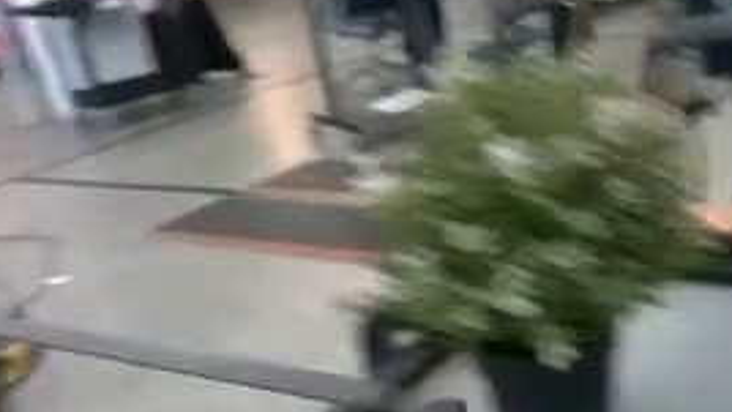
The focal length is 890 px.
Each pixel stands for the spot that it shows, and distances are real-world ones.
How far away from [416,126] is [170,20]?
18.230 ft

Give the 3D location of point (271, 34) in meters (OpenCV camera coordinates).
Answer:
(-0.538, -1.052, 5.837)

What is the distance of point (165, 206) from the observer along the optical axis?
4.080 metres

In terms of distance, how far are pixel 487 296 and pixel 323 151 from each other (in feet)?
13.055

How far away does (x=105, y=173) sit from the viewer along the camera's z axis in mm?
4733

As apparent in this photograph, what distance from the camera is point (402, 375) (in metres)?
0.584

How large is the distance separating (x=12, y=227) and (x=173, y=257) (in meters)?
1.109

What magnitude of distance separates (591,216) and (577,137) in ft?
0.121

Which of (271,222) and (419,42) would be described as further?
(419,42)

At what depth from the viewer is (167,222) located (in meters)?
3.860

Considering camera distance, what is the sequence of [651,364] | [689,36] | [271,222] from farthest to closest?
1. [271,222]
2. [689,36]
3. [651,364]

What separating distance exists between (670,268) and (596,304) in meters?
0.044

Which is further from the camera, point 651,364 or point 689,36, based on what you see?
point 689,36

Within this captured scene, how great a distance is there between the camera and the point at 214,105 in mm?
5761

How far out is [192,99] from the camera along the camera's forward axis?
6030mm

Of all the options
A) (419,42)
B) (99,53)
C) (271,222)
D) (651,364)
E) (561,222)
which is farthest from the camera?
(99,53)

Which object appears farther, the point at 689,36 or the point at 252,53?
the point at 252,53

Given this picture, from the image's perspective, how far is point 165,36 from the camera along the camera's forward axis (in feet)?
19.009

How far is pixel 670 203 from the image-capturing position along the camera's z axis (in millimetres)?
390

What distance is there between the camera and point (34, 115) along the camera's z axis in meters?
6.098

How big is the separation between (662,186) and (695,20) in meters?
0.551

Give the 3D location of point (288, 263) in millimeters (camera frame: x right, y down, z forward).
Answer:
(-248, 200, 3147)

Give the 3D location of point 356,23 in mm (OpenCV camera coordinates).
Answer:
(-20, -892, 4549)
